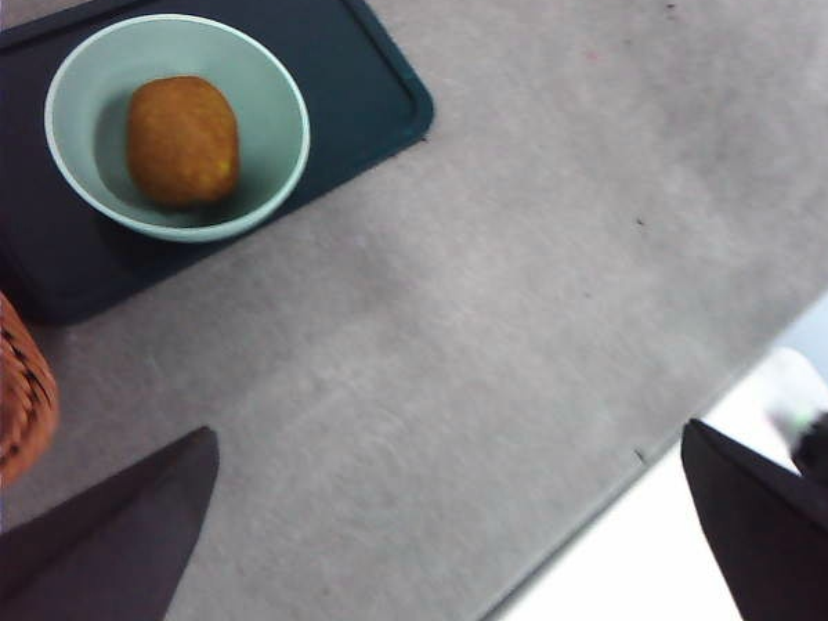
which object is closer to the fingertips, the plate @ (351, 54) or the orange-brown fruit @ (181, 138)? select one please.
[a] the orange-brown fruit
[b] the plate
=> a
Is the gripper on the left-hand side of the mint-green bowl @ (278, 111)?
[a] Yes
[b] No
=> b
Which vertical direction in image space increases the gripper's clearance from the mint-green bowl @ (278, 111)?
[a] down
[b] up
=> a
